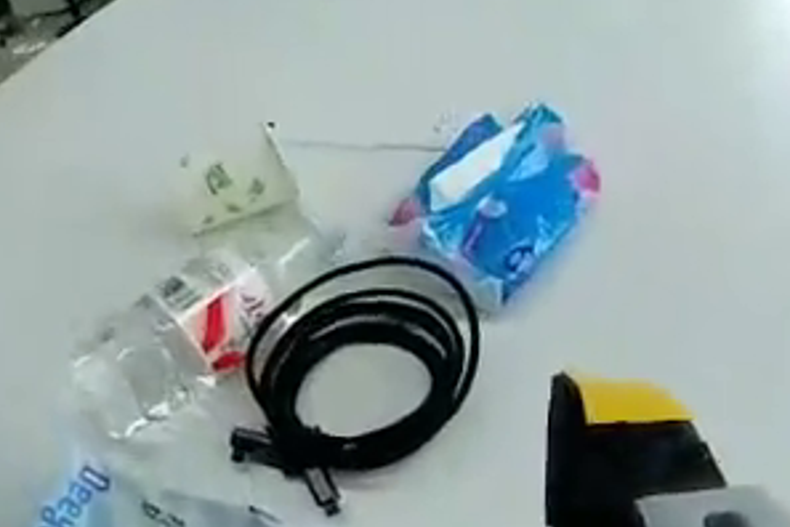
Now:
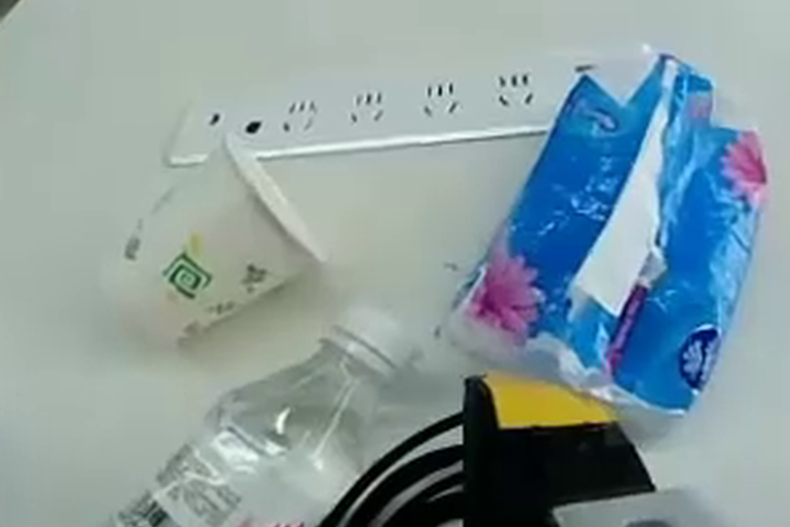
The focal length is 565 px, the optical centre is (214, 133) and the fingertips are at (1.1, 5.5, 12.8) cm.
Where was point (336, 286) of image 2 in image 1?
[304, 214]
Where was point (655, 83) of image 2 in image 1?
[522, 114]
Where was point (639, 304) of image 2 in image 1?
[485, 225]
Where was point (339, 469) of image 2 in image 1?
[290, 278]
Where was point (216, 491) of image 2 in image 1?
[218, 270]
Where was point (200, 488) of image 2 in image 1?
[209, 269]
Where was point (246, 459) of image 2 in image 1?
[237, 263]
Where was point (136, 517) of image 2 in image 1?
[166, 285]
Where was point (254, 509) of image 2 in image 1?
[237, 284]
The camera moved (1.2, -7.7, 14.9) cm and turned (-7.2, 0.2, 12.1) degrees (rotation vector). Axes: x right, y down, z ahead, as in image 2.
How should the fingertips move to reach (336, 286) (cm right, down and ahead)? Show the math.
Same point in image 1: (304, 214)
Lens distortion: small
Without the rotation = (304, 214) rotated by (7.2, -0.2, -12.1) degrees = (309, 123)
Parallax in y = 123 - 286 = -163 px
Pixels from centre = 123 - 133 = -10 px
Depth = (focal length * move down - pixels from centre * move ahead) / parallax = (565 * (-7.7) - (-10) * 14.9) / (-163) = (-4350.5 - (-149)) / (-163) = -4201.5 / (-163) = 25.8 cm
Right of the camera ~ 5.8 cm
Down from the camera ~ 7.3 cm
From the fingertips = (right, down, depth) - fingertips = (5.8, 7.3, 25.8) - (1.1, 5.5, 12.8) = (4.7, 1.8, 13.0) cm
Between the fingers? no
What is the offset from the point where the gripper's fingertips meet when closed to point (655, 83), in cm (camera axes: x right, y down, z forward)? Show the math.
Same point in image 1: (522, 114)
Lens distortion: too large to triangulate
Depth ~ 18.0 cm
Right of the camera ~ 18.2 cm
Down from the camera ~ -2.0 cm
From the fingertips = (right, down, depth) - fingertips = (18.2, -2.0, 18.0) - (1.1, 5.5, 12.8) = (17.1, -7.5, 5.2) cm
Between the fingers? no
